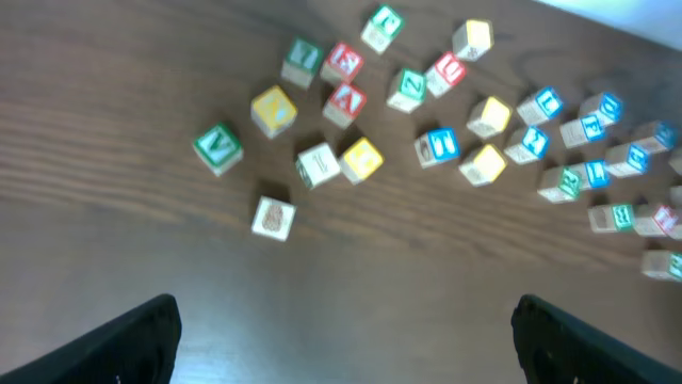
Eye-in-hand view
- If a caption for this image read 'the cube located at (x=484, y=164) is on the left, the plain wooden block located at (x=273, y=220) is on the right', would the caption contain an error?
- yes
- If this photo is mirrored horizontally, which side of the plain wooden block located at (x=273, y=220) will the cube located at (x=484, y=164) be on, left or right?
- left
